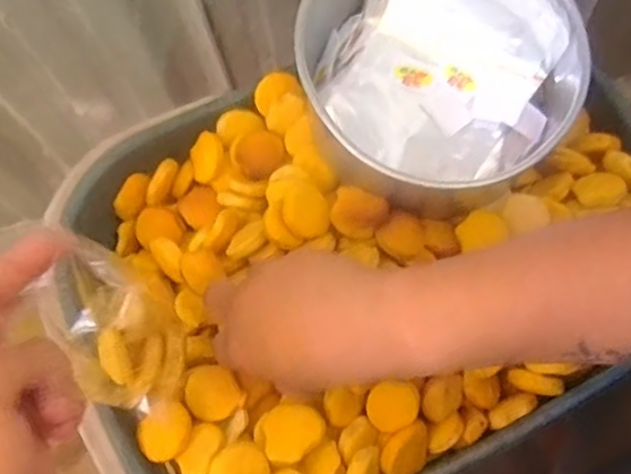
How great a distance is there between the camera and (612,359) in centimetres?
28.7

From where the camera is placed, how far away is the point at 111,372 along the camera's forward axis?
35.8 cm

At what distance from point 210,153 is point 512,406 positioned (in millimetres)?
257

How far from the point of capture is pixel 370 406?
0.38 metres

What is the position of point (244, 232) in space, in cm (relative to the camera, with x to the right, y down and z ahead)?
(-4.4, -0.2, 44.0)

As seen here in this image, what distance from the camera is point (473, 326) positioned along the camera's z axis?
285 mm

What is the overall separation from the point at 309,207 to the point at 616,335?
0.643 feet

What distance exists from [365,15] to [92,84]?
33.6cm

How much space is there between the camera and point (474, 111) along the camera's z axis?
410mm

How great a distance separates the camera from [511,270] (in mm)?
283

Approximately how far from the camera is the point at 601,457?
1.593ft

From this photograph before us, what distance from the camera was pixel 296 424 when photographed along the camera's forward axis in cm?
37.1

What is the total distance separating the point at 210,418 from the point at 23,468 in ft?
0.48

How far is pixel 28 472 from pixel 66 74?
1.559 ft

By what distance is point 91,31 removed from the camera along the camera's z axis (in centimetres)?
60.4

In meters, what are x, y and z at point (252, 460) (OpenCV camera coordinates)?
(-0.034, 0.126, 0.372)

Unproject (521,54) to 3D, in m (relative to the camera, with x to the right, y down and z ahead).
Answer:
(0.130, -0.113, 0.414)
